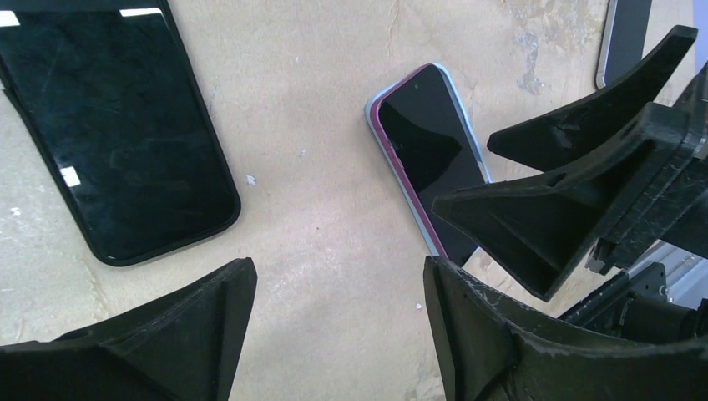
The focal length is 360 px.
Q: Estimate the camera's range to the spot at pixel (326, 65). Give it in cm. Return JSON.
A: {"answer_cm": 23.4}
Q: Work out how far the phone near (430, 142) is from the spot at pixel (91, 87). Give it in cm. Return JSON.
A: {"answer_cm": 20.5}
Q: what is distance of the black phone-shaped slab near (118, 142) to the camera
Give it in cm. Return JSON.
A: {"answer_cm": 17.3}
Q: What is the true 3D distance from the black phone-shaped slab near (118, 142) to the spot at pixel (326, 65) (cm)? Return JSON.
A: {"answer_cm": 12.9}
Q: Between the spot at pixel (544, 239) and the spot at pixel (496, 81), which is at greater depth? Return JSON.
A: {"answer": "spot at pixel (496, 81)"}
Q: Assess if the spot at pixel (505, 205) is at a larger distance from the camera than the phone near (430, 142). Return JSON.
A: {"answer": false}
